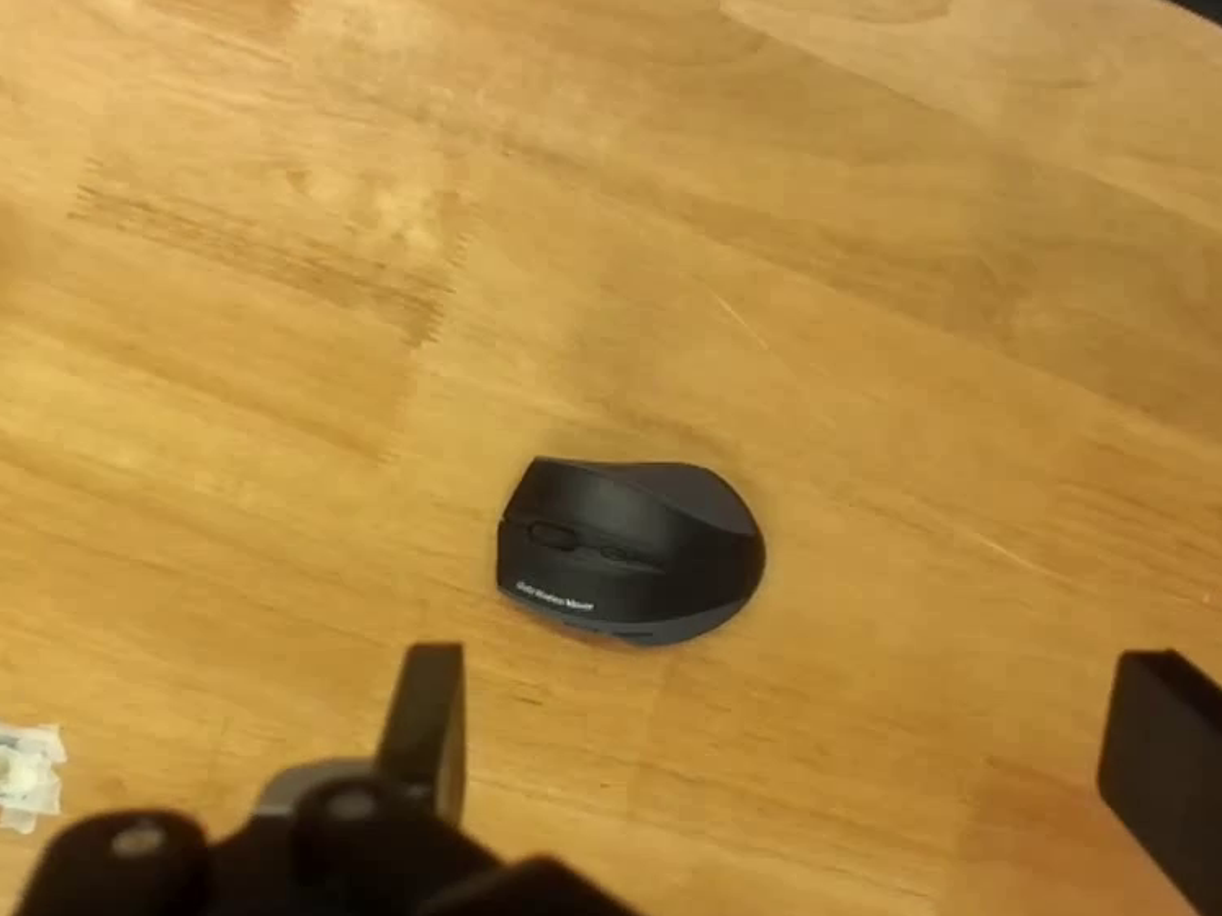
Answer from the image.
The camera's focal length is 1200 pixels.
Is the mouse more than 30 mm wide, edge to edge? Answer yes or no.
Yes
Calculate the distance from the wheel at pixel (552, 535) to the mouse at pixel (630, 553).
The distance is about 29 mm.
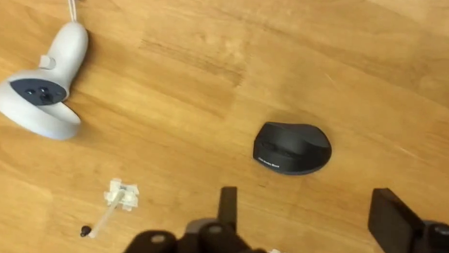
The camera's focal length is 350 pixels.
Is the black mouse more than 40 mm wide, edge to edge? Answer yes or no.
Yes
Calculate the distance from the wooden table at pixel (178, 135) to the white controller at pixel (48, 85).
The distance is about 165 mm.
